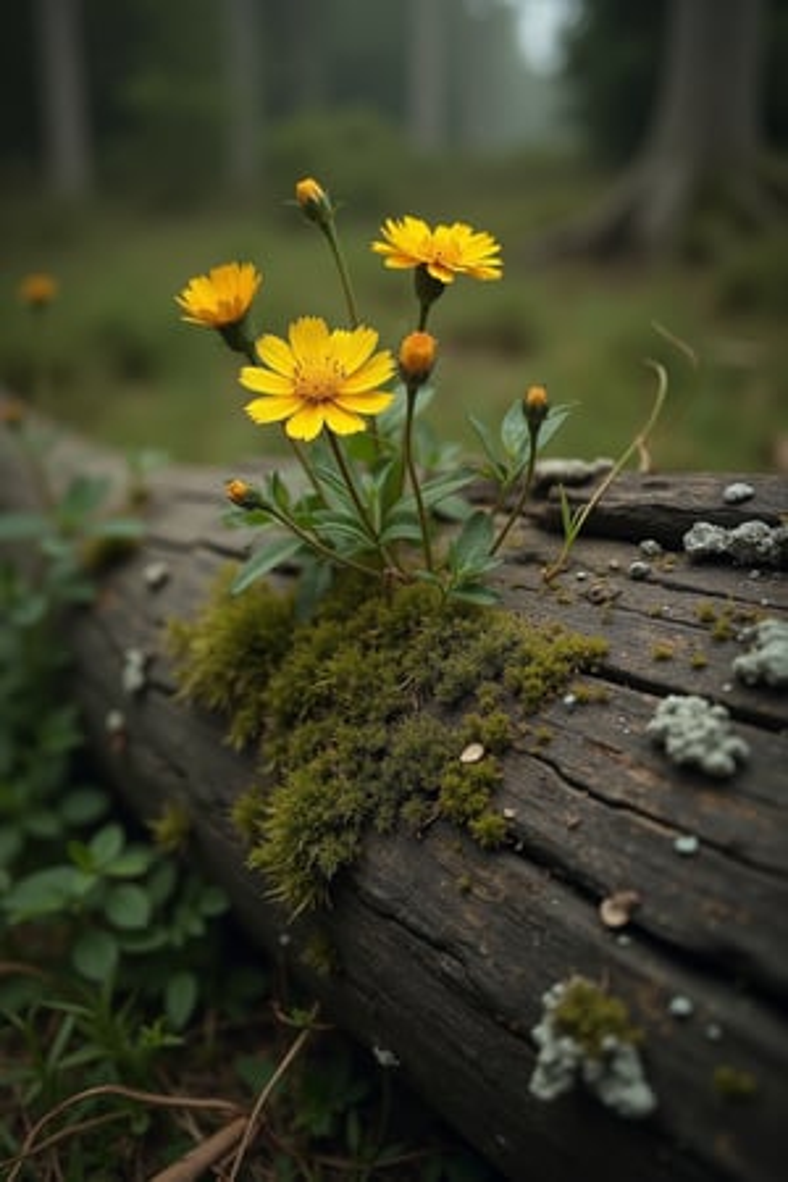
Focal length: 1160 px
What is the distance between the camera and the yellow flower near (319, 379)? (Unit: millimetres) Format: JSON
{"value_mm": 265}
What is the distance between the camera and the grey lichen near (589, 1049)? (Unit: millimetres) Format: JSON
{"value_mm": 218}
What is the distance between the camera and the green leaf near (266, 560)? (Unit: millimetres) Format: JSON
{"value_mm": 293}
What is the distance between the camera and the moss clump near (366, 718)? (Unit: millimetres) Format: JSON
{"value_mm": 283}
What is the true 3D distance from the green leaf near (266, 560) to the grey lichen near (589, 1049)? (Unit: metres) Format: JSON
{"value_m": 0.139}
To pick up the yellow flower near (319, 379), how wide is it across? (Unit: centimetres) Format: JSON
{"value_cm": 3.5}
